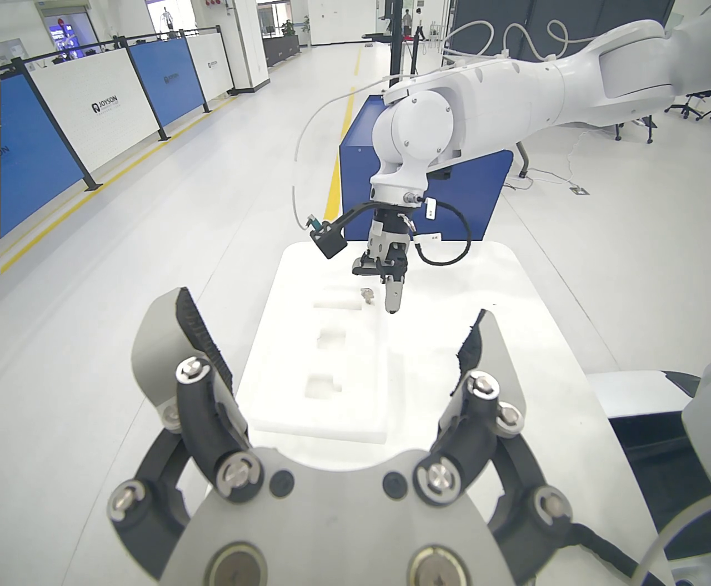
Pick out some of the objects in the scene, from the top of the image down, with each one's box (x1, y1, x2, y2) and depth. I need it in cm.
white barrier panel: [187, 33, 233, 100], 427.1 cm
blue barrier panel: [129, 38, 203, 127], 346.8 cm
white barrier panel: [31, 49, 158, 171], 260.5 cm
blue barrier panel: [339, 95, 513, 241], 65.2 cm
small metal part: [465, 370, 500, 400], 8.3 cm
small metal part: [495, 401, 524, 438], 7.8 cm
small metal part: [382, 471, 408, 501], 5.9 cm
small metal part: [107, 480, 146, 522], 6.3 cm
small metal part: [533, 486, 573, 526], 6.1 cm
small metal part: [204, 543, 267, 586], 4.7 cm
small metal part: [408, 546, 469, 586], 4.7 cm

